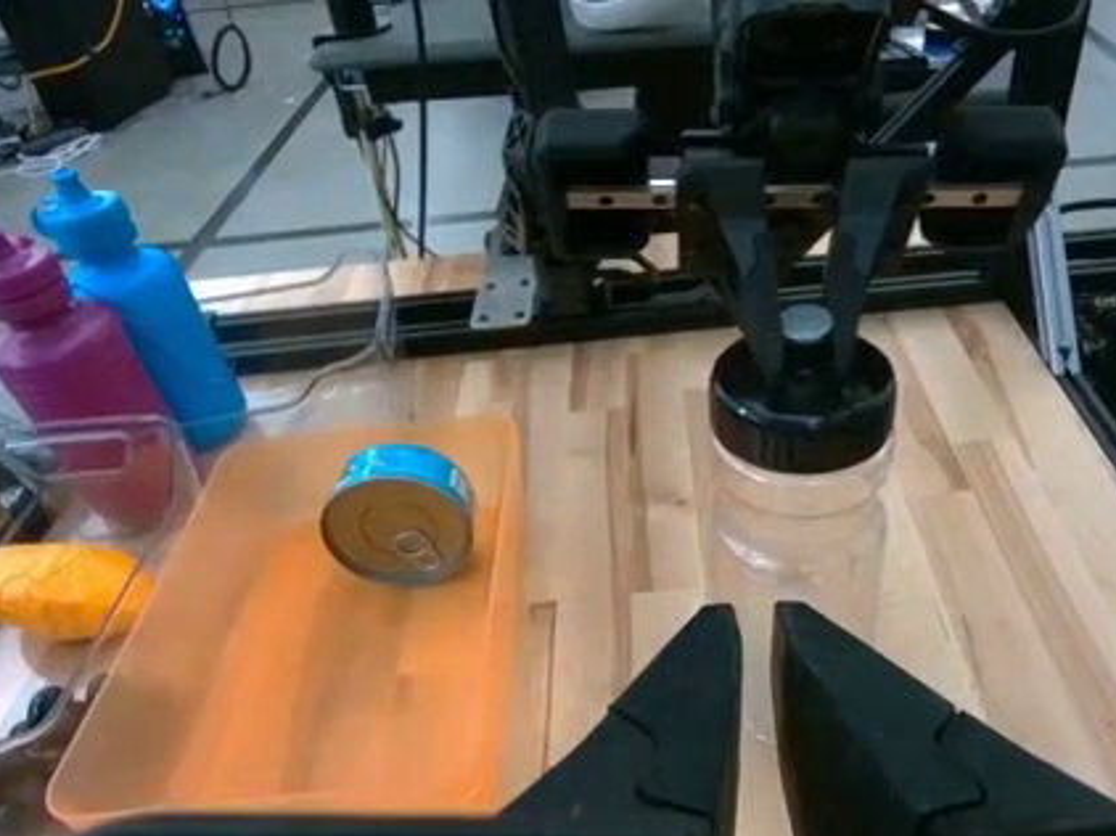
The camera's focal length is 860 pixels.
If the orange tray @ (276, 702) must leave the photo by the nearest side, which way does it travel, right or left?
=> left
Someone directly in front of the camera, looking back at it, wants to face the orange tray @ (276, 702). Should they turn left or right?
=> right
